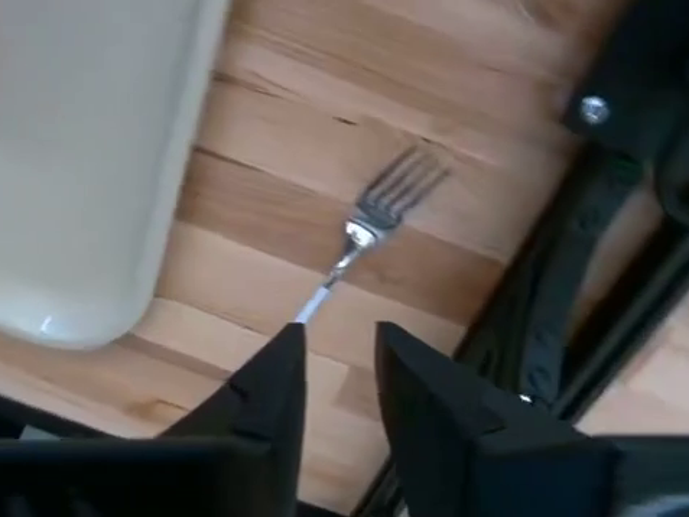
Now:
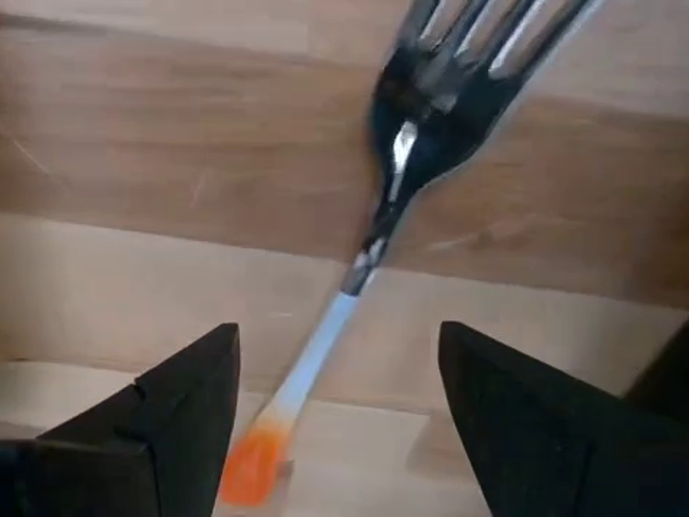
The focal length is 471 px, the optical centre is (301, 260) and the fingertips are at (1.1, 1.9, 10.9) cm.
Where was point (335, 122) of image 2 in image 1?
[332, 218]
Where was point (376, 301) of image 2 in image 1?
[336, 295]
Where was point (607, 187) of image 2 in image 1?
[432, 265]
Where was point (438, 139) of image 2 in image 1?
[370, 233]
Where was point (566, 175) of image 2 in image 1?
[417, 257]
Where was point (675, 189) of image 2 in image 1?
[458, 272]
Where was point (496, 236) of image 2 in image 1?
[388, 276]
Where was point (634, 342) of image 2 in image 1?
[445, 340]
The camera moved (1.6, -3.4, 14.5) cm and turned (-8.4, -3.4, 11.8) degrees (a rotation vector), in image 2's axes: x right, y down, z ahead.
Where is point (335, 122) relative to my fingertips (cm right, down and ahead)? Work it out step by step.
Same point in image 1: (332, 218)
Lens distortion: small, but the parallax is too slight for a reliable depth
Depth by eye: about 9.1 cm
Right of the camera = (x - centre x) * depth / focal length = (335 - 301) * 9.1 / 471 = 0.7 cm
Down from the camera = (y - centre y) * depth / focal length = (122 - 260) * 9.1 / 471 = -2.7 cm
From the fingertips = (right, down, depth) - fingertips = (0.7, -2.7, 9.1) - (1.1, 1.9, 10.9) = (-0.4, -4.6, -1.8) cm
Would closing now pinch that exact spot? no
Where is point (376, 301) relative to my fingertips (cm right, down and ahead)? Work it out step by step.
Same point in image 1: (336, 295)
Lens distortion: small
Corrected for the turn = (336, 295) rotated by (8.4, 3.4, -11.8) degrees = (364, 215)
Parallax in y = 215 - 301 = -86 px
Pixels from centre = 215 - 260 = -45 px
Depth = (focal length * move down - pixels from centre * move ahead) / parallax = (471 * (-3.4) - (-45) * 14.5) / (-86) = (-1601.4 - (-652.5)) / (-86) = -948.9 / (-86) = 11.0 cm
Right of the camera = (x - centre x) * depth / focal length = (376 - 301) * 11.0 / 471 = 1.8 cm
Down from the camera = (y - centre y) * depth / focal length = (301 - 260) * 11.0 / 471 = 1.0 cm
From the fingertips = (right, down, depth) - fingertips = (1.8, 1.0, 11.0) - (1.1, 1.9, 10.9) = (0.7, -0.9, 0.1) cm
Would closing now pinch that exact spot? yes
